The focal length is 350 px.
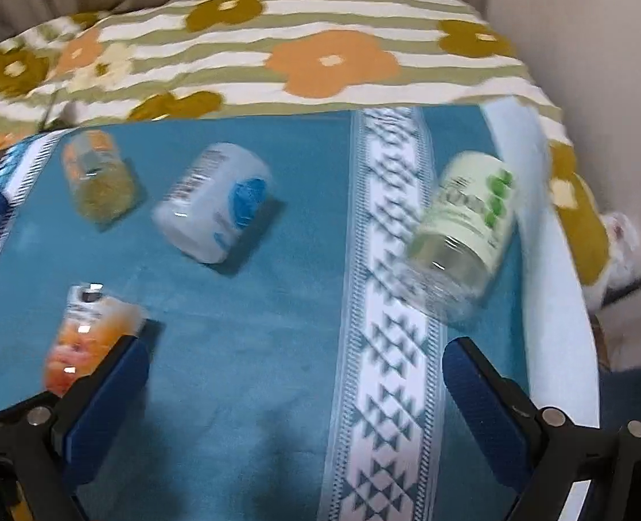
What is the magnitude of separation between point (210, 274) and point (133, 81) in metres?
0.773

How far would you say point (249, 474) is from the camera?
19.0cm

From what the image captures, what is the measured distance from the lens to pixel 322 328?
234 millimetres

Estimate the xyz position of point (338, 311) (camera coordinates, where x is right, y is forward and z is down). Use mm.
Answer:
(13, 239, 35)

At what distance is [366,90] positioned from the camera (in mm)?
620

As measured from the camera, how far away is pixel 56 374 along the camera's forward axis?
0.165 meters

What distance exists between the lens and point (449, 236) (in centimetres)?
19.6

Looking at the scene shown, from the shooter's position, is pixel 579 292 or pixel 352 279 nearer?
pixel 579 292

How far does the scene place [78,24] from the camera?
961mm

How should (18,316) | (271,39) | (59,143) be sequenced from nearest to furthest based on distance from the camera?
(18,316) → (59,143) → (271,39)

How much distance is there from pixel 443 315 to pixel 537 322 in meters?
0.066

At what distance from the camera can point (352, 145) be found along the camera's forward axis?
0.311 metres

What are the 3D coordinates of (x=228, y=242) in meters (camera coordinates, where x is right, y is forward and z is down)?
(-0.064, 0.239, -0.012)

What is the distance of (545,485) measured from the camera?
49 mm

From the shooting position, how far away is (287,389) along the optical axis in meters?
0.216

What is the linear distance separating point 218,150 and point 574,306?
0.259 m

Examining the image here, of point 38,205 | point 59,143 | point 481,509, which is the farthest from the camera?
point 59,143

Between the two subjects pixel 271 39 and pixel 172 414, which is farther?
pixel 271 39

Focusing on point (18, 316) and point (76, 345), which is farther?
point (18, 316)

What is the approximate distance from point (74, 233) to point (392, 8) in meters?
0.951

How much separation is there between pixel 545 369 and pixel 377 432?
0.107m

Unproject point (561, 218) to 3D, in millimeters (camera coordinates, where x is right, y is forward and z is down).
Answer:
(322, 387, -49)

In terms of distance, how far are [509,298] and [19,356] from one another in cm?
41.5
